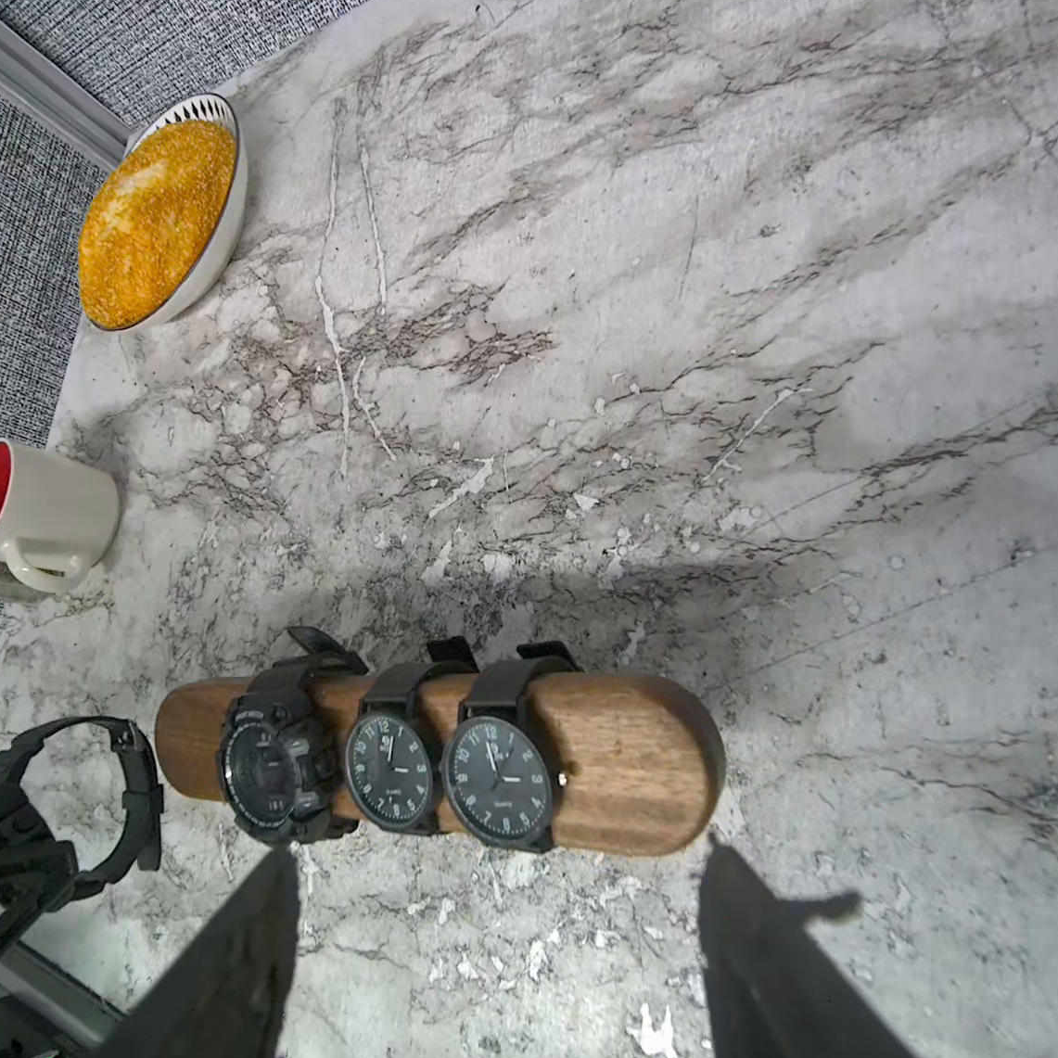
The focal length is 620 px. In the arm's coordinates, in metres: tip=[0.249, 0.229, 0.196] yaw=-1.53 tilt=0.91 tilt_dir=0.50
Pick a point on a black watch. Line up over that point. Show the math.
Black watch: pixel (501, 761)
Where the gripper would land: (680, 830)
Gap right in the picture ≈ -0.054 m
Gap up in the picture ≈ 0.017 m
Picture right, in the arm's axes = (cos(yaw), sin(yaw)) = (cos(-1.53), sin(-1.53)) = (0.041, -0.999)
Picture up, in the arm's axes = (-sin(yaw), cos(yaw)) = (0.999, 0.041)
Move = gap right * picture right + gap up * picture up = -0.054 * (0.041, -0.999) + 0.017 * (0.999, 0.041) = (0.015, 0.055) m
Goal = tip + move = (0.249, 0.229) + (0.015, 0.055) = (0.264, 0.284) m
Length of the move = sqrt(0.015^2 + 0.055^2) = 0.057 m
Already lined up (within 0.02 m)? 0.057 >= 0.02, so no
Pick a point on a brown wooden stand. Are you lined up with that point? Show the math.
Brown wooden stand: pixel (630, 730)
Where the gripper would land: (680, 830)
Gap right in the picture ≈ -0.012 m
Gap up in the picture ≈ 0.026 m
Picture right, in the arm's axes = (cos(yaw), sin(yaw)) = (cos(-1.53), sin(-1.53)) = (0.041, -0.999)
Picture up, in the arm's axes = (-sin(yaw), cos(yaw)) = (0.999, 0.041)
Move = gap right * picture right + gap up * picture up = -0.012 * (0.041, -0.999) + 0.026 * (0.999, 0.041) = (0.025, 0.013) m
Goal = tip + move = (0.249, 0.229) + (0.025, 0.013) = (0.274, 0.242) m
Length of the move = sqrt(0.025^2 + 0.013^2) = 0.028 m
Lined up (within 0.02 m)? 0.028 >= 0.02, so no
